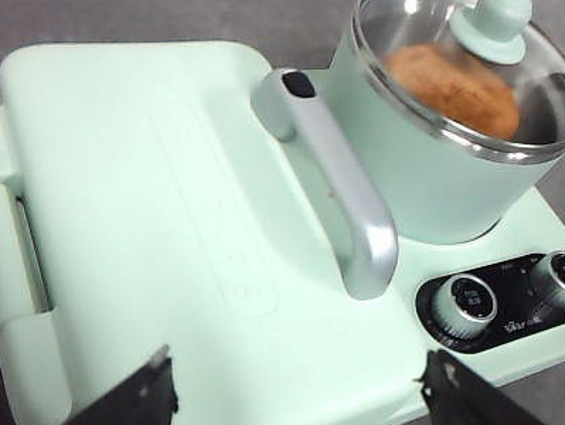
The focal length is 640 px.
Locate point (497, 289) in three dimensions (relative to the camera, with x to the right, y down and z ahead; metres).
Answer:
(0.135, 0.049, 0.400)

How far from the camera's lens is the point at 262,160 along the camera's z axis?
0.366 metres

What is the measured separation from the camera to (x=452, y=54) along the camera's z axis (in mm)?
390

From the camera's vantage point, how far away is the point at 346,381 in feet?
0.968

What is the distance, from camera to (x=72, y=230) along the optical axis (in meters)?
0.304

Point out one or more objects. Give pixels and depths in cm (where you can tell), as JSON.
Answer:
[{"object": "orange-brown potato", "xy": [451, 88], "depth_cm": 38.3}, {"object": "glass lid", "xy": [469, 61]}]

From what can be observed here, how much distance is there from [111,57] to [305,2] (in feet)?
1.021

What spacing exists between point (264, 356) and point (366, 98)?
0.160m

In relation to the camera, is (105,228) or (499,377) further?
(499,377)

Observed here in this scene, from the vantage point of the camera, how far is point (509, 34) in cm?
36.3

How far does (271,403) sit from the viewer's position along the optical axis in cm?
27.9

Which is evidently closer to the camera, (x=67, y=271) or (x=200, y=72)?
(x=67, y=271)

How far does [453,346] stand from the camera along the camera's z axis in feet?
1.196

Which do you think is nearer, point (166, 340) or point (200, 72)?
point (166, 340)

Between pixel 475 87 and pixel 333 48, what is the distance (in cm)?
24.9

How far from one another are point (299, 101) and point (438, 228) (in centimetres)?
12.2

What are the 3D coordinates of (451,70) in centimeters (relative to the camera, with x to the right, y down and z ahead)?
(10.1, -8.6, 38.5)

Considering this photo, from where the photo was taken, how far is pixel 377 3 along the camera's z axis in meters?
0.414
